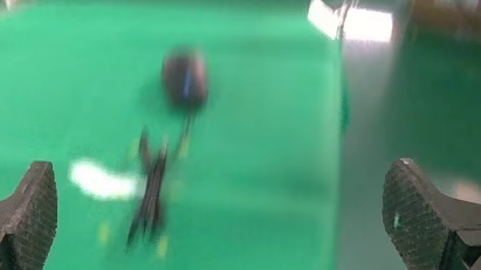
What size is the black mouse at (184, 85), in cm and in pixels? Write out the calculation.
Real span ≈ 7.4 cm
Opposite edges: (184, 53), (184, 109)
Span in pixels = 109 - 53 = 56 px
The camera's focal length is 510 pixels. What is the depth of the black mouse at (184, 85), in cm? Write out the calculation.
Depth = focal length · real span / span in pixels = 510 · 7.4 / 56 = 67.4 cm
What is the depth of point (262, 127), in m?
0.635
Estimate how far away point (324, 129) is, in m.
0.626
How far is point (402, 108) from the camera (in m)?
1.761
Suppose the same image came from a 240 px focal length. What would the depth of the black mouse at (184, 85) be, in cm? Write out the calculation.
Depth = focal length · real span / span in pixels = 240 · 7.4 / 56 = 31.7 cm
